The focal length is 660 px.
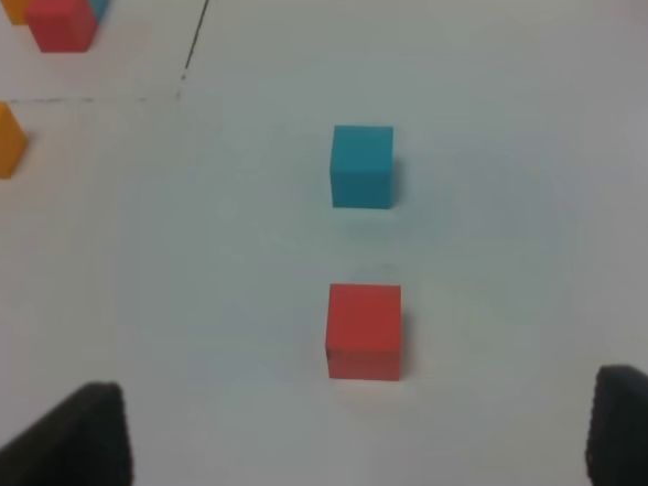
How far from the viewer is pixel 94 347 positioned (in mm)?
399

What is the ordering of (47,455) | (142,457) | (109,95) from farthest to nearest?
(109,95) > (142,457) > (47,455)

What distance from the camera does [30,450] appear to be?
0.305 ft

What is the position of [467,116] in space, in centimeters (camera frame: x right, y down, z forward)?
(11.1, -9.8, 51.2)

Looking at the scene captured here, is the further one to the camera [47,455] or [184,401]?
[184,401]

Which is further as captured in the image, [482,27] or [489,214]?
[482,27]

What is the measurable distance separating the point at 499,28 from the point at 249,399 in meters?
0.394

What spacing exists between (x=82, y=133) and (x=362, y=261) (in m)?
0.249

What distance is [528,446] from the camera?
35.0 centimetres

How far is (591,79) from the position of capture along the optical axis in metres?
0.532

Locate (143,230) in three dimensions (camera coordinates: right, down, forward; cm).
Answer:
(-12.3, -0.8, 45.4)

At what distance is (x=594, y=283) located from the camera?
0.412 metres

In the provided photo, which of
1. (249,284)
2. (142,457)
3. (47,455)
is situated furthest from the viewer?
(249,284)

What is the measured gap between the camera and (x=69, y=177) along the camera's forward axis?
48.9cm

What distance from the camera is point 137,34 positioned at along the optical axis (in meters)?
0.594

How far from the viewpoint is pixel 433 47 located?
1.858 ft

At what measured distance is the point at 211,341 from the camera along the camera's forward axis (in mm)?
398

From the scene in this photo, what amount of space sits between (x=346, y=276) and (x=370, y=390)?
0.081m

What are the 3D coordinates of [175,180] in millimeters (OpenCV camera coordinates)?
(-108, -46, 483)

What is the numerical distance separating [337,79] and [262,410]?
29.1 centimetres

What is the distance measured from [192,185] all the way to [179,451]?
196 mm

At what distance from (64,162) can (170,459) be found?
252 mm
